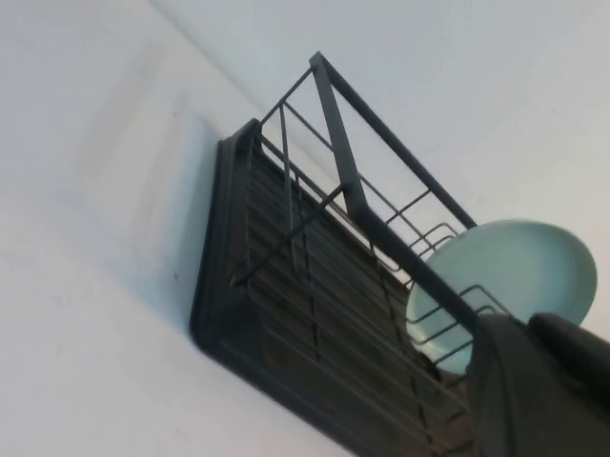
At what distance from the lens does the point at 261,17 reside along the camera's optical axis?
0.703 metres

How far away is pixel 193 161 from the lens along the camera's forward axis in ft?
1.708

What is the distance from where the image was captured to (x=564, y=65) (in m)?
0.737

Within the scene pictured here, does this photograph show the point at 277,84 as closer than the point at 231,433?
No

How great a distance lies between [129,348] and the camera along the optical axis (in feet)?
0.991

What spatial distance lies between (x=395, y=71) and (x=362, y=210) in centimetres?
46.1

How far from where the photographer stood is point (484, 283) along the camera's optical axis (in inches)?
21.10

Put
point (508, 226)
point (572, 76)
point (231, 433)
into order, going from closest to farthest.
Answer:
point (231, 433) < point (508, 226) < point (572, 76)

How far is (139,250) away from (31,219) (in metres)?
0.071

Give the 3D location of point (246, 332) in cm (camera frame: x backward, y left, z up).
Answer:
(-35.0, 3.2, -5.9)

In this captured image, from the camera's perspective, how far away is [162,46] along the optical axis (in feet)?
2.142

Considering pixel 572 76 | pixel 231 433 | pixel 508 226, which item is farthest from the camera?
pixel 572 76

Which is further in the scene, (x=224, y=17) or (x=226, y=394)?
(x=224, y=17)

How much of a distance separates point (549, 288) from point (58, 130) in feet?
1.437

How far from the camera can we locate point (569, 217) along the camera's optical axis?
86.2 cm

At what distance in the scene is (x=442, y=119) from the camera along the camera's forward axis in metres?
0.778

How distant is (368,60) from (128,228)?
463mm

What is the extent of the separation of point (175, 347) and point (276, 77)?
19.50 inches

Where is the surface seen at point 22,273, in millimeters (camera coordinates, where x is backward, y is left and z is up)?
(-283, 134, -18)

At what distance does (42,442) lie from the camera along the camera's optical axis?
0.755 ft

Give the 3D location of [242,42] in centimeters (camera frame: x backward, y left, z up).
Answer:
(-72.0, 7.0, 24.1)

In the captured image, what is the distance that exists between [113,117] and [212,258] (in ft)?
0.496

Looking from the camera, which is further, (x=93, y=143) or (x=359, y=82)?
(x=359, y=82)
